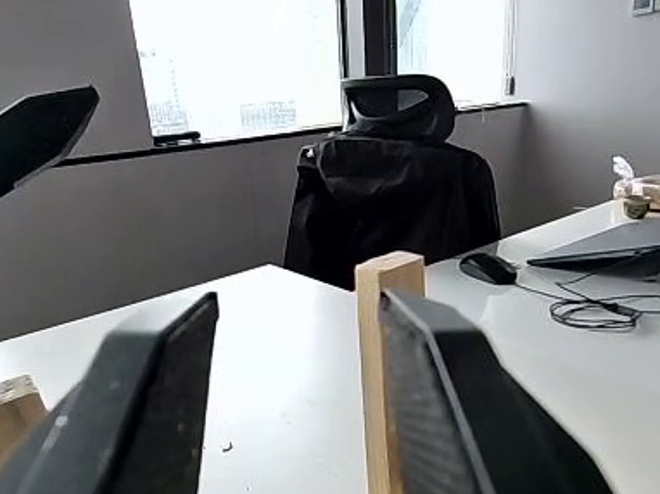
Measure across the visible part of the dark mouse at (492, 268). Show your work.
Physical size ≈ 10.0 cm
Edges: (460, 261), (515, 274)
Apparent size = √((515 - 460)² + (274 - 261)²) = 57 px
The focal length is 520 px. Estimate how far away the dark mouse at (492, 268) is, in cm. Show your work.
Distance from the camera = focal length × physical size / apparent size = 520 × 10.0 / 57 = 91.2 cm
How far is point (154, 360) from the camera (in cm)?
7.2
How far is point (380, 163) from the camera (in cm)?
106.2
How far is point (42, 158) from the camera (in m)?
0.224
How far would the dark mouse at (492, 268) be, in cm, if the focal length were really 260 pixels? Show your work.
Distance from the camera = focal length × physical size / apparent size = 260 × 10.0 / 57 = 45.6 cm
